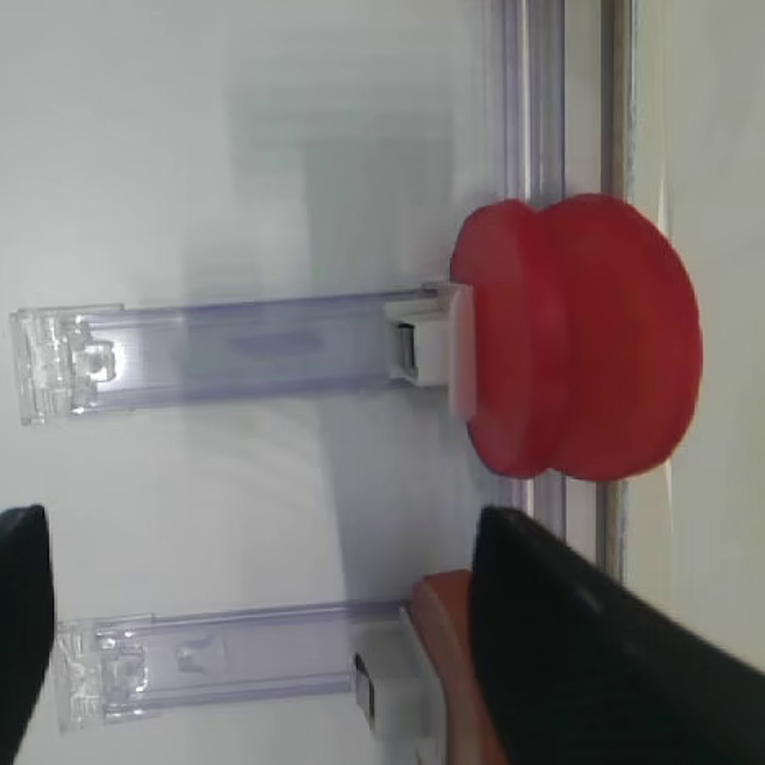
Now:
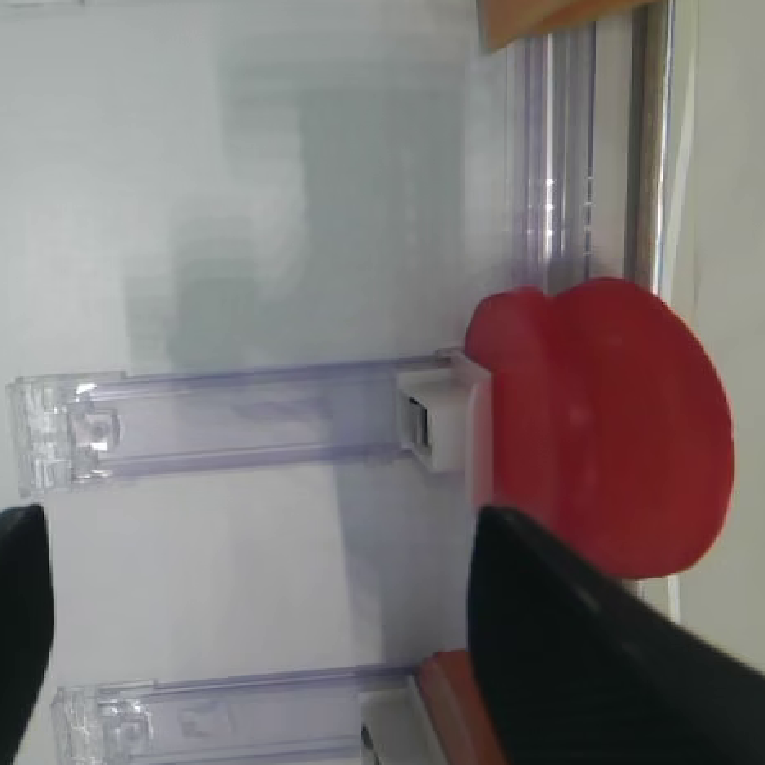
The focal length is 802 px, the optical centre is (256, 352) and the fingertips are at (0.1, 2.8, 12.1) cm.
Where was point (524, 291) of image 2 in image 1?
[507, 204]
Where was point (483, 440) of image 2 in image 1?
[466, 353]
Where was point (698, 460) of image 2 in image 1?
[669, 351]
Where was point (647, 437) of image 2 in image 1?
[621, 333]
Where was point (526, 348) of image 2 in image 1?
[507, 260]
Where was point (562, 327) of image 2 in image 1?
[543, 239]
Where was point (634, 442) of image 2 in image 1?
[609, 339]
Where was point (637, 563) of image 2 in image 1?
[614, 461]
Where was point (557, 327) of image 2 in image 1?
[538, 239]
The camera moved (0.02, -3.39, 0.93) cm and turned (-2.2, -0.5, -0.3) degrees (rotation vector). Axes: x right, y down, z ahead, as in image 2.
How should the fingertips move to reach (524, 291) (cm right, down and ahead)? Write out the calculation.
In image 1: (507, 204)
Lens distortion: small
With the camera's turn undone = (507, 204) rotated by (2.2, 0.5, 0.3) degrees = (518, 173)
Shift in y = 173 - 291 = -118 px
Pixels from centre = 173 - 352 = -179 px
Depth = (focal length * move down - pixels from centre * move ahead) / shift = (802 * (-3.39) - (-179) * 0.93) / (-118) = (-2718.78 - (-166.47)) / (-118) = -2552.31 / (-118) = 21.6 cm
Right of the camera = (x - centre x) * depth / focal length = (524 - 256) * 21.6 / 802 = 7.2 cm
Down from the camera = (y - centre y) * depth / focal length = (291 - 352) * 21.6 / 802 = -1.6 cm
From the fingertips = (right, down, depth) - fingertips = (7.2, -1.6, 21.6) - (0.1, 2.8, 12.1) = (7.1, -4.4, 9.5) cm
Between the fingers? no
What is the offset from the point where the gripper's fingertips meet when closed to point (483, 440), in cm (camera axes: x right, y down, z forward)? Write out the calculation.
In image 1: (466, 353)
Lens distortion: small
With the camera's turn undone = (466, 353) rotated by (2.2, 0.5, 0.3) degrees = (474, 323)
Shift in y = 323 - 440 = -117 px
Pixels from centre = 323 - 352 = -29 px
Depth = (focal length * move down - pixels from centre * move ahead) / shift = (802 * (-3.39) - (-29) * 0.93) / (-117) = (-2718.78 - (-26.97)) / (-117) = -2691.81 / (-117) = 23.0 cm
Right of the camera = (x - centre x) * depth / focal length = (483 - 256) * 23.0 / 802 = 6.5 cm
Down from the camera = (y - centre y) * depth / focal length = (440 - 352) * 23.0 / 802 = 2.5 cm
From the fingertips = (right, down, depth) - fingertips = (6.5, 2.5, 23.0) - (0.1, 2.8, 12.1) = (6.4, -0.3, 10.9) cm
Between the fingers? no
